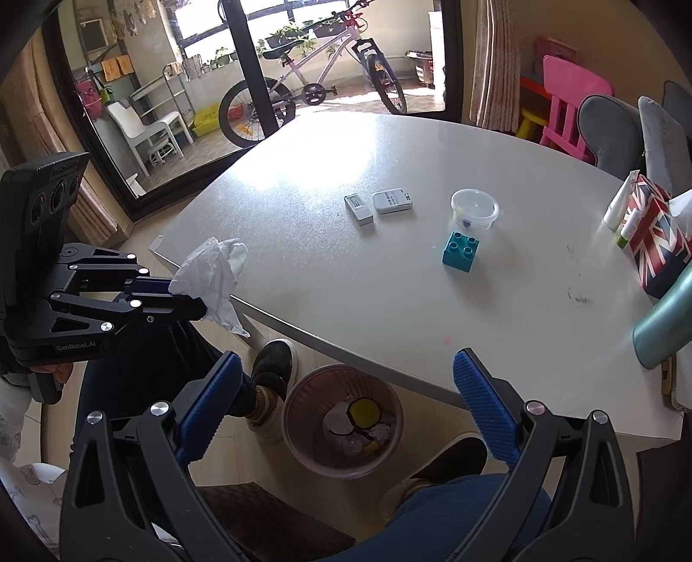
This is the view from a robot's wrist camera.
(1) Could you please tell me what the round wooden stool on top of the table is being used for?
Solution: There is no wooden stool on top of the table; it holds small items such as a clear plastic cup and a toy block.
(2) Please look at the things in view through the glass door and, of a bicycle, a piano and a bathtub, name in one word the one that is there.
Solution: Bicycle
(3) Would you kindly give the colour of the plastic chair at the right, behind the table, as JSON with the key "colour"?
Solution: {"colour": "pink"}
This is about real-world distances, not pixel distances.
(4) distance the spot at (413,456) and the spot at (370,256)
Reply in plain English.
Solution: Around 51.4 cm, point to point.
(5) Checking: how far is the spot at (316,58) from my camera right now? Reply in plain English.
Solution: I'd estimate 118.3 cm.
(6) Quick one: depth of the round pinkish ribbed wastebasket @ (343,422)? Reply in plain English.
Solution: Somewhere near 56.7 cm.
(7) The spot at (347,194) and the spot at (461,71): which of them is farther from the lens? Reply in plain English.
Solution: Farther: the spot at (461,71)
